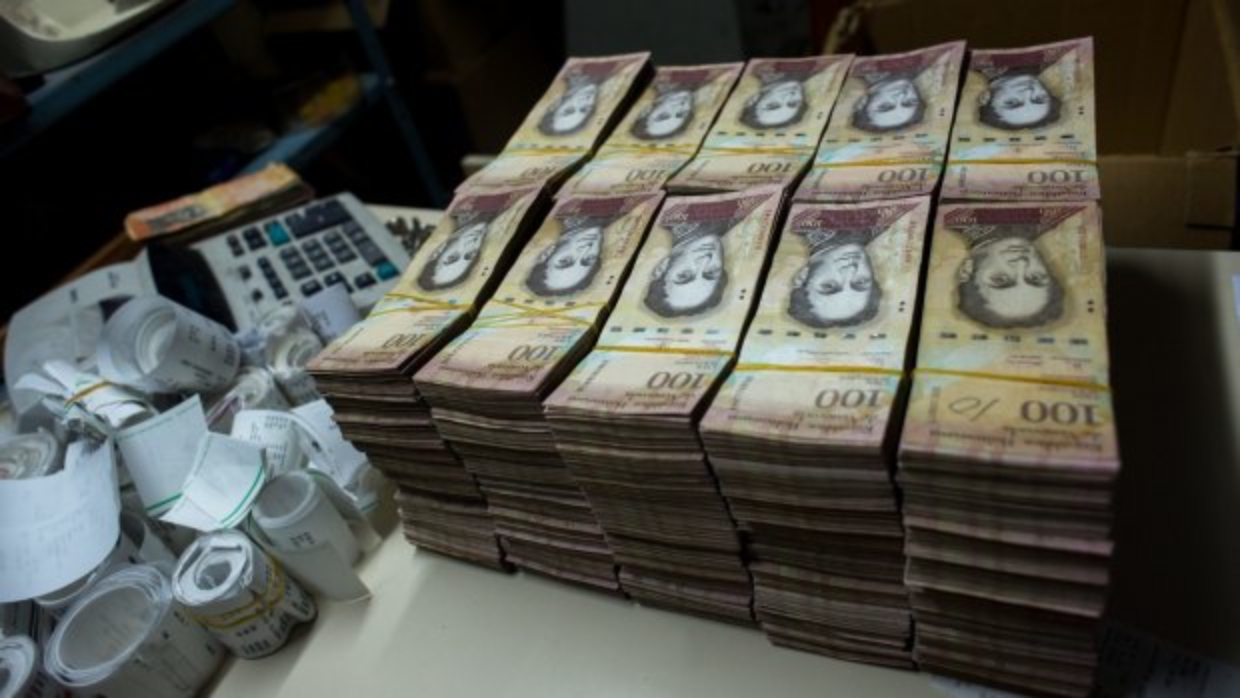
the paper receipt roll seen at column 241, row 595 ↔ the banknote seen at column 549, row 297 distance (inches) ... 7.4
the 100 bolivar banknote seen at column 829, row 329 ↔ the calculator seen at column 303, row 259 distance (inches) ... 16.1
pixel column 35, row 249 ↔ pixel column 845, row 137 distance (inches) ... 25.4
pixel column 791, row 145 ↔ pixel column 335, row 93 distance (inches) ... 23.1
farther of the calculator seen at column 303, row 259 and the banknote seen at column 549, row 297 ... calculator
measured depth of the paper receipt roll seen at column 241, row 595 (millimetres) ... 481
